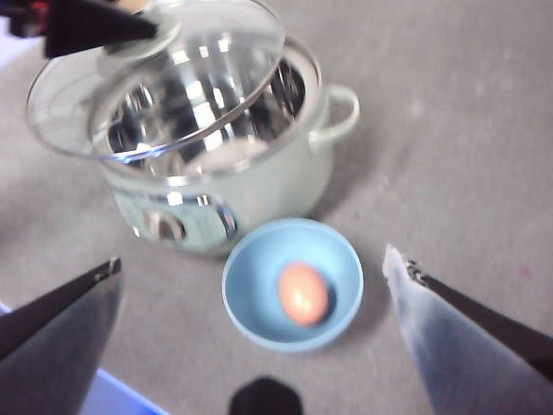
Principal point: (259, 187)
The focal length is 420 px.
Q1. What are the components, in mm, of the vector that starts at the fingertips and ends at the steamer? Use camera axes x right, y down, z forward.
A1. (-21, -33, 220)

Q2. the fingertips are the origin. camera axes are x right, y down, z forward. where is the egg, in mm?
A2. (37, 66, 234)

